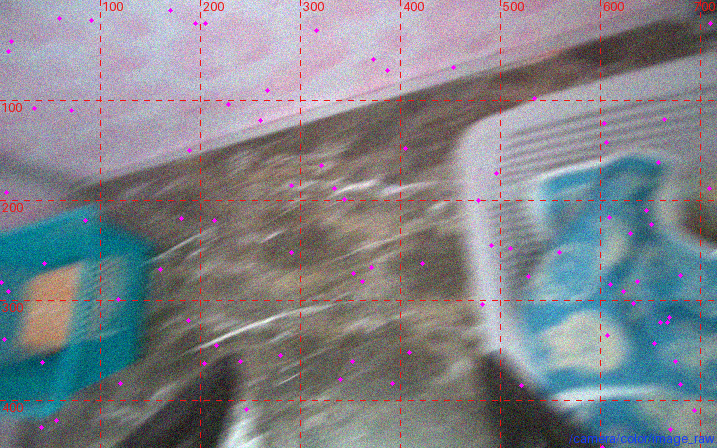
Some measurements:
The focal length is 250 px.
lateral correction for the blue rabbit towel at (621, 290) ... right
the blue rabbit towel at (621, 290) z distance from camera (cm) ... 22.7
